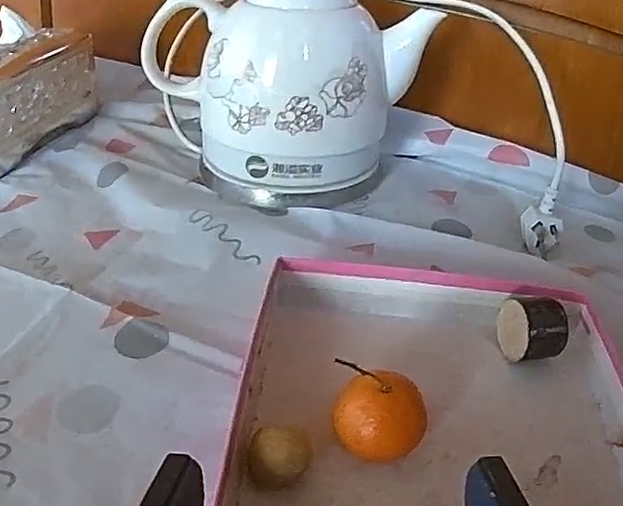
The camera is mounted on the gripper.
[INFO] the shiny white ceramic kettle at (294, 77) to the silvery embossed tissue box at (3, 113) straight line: 10.5 in
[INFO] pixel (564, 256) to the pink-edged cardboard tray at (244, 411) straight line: 11.3 in
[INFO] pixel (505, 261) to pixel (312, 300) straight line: 5.2 in
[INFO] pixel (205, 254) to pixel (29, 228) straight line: 5.8 in
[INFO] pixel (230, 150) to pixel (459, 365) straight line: 9.2 in
